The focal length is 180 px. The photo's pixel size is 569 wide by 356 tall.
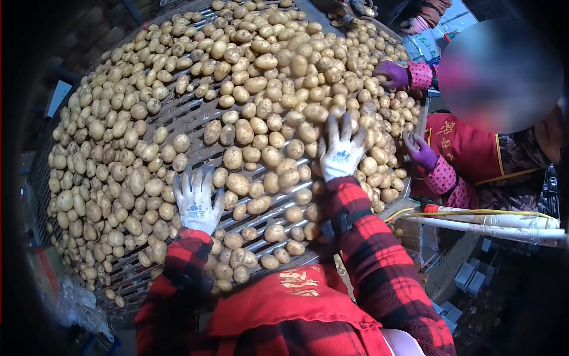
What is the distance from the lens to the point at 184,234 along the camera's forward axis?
0.331m

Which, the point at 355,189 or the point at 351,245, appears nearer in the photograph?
the point at 351,245

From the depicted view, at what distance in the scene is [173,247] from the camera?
0.315 m

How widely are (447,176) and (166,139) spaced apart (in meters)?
0.809

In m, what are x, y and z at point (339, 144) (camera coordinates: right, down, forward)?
(0.105, -0.103, 0.410)

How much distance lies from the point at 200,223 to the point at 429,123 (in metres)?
0.852

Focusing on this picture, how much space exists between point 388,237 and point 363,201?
9.8 cm

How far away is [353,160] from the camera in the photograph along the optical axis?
423 millimetres

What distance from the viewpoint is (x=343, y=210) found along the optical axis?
377 mm

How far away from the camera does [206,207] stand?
1.216 feet

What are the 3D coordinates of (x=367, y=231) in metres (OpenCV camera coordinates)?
(0.140, 0.083, 0.325)

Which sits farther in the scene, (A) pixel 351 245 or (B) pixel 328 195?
(B) pixel 328 195

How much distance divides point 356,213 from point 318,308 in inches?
8.89

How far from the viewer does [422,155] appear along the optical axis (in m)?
0.445

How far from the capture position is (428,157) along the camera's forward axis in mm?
435

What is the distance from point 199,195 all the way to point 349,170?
355 millimetres

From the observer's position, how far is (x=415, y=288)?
19.6 cm

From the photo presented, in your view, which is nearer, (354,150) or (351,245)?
(351,245)

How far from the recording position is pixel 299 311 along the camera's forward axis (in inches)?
7.31

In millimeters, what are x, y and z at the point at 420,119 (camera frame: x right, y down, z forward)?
(518, -282, 576)

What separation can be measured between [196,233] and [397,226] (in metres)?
0.810
